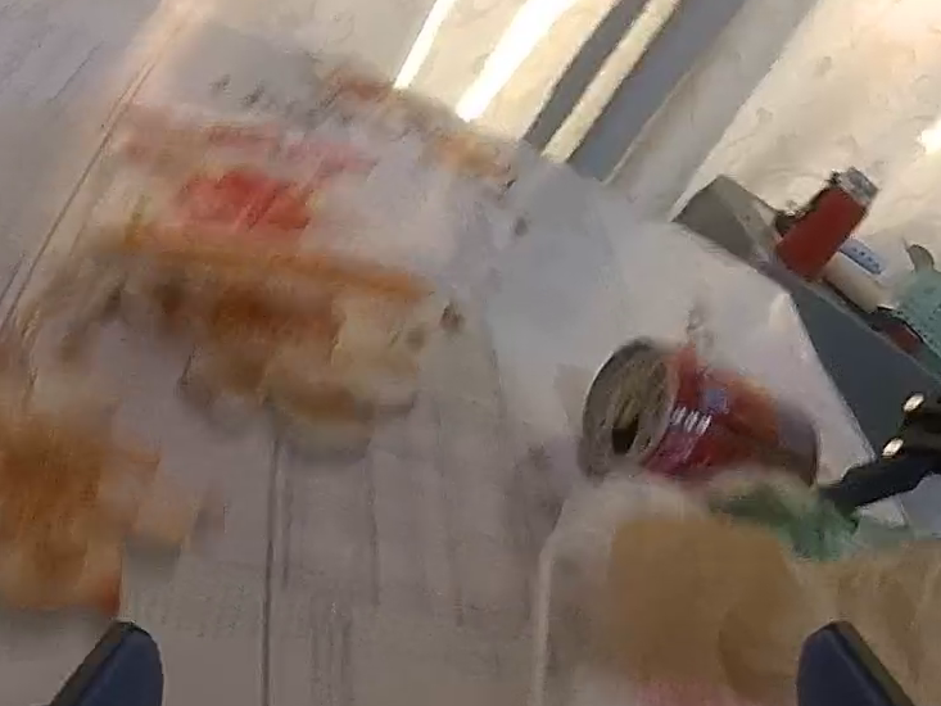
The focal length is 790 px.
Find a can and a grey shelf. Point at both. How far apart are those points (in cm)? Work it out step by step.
Can: at (704, 425), depth ≈ 27.8 cm
Grey shelf: at (831, 309), depth ≈ 107.1 cm
Difference across the image ≈ 47.7 cm
Depth difference = 107.1 - 27.8 = 79.3 cm
Total distance = √(difference across the image² + depth difference²) = √(47.7² + 79.3²) = 92.5 cm
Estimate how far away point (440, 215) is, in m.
0.41
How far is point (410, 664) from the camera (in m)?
0.21
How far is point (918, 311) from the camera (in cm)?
118.0
